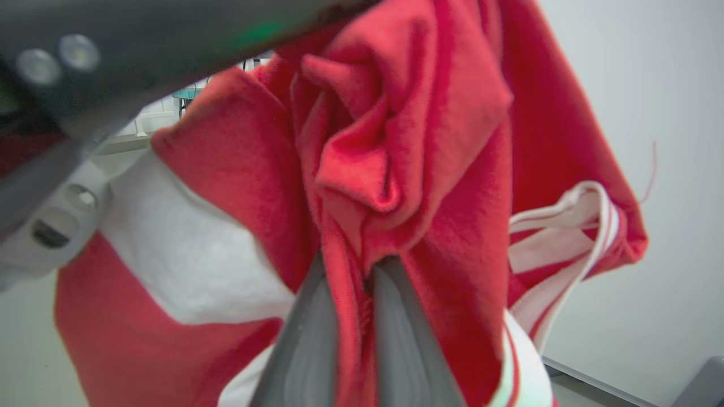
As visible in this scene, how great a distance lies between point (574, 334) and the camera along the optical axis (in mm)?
561

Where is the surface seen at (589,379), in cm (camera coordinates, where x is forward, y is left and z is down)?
(56.9, -49.9, 38.5)

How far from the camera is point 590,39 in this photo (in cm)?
41.5

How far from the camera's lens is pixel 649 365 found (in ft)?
1.628

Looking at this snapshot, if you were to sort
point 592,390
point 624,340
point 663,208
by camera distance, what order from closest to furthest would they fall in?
point 663,208 < point 624,340 < point 592,390

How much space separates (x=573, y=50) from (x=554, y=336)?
0.564m

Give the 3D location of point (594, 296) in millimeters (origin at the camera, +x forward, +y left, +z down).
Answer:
(520, -458, 185)

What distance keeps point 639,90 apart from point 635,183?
149 mm

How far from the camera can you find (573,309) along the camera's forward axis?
54.8 centimetres

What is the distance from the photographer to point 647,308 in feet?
1.556

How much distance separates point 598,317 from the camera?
526 mm

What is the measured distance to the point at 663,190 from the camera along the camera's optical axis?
0.418 m

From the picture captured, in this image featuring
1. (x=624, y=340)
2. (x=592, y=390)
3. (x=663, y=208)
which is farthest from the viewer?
(x=592, y=390)

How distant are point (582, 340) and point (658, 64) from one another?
20.62 inches

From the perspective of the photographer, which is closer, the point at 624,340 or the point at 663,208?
the point at 663,208

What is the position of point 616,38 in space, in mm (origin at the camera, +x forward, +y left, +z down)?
(398, -394, -249)

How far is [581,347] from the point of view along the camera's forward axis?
56.0 centimetres

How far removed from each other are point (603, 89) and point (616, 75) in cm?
2.5

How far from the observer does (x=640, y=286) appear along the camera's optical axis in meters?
0.473

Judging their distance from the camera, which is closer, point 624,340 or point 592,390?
point 624,340

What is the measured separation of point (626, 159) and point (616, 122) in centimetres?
6.4

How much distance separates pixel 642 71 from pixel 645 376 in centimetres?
57.5
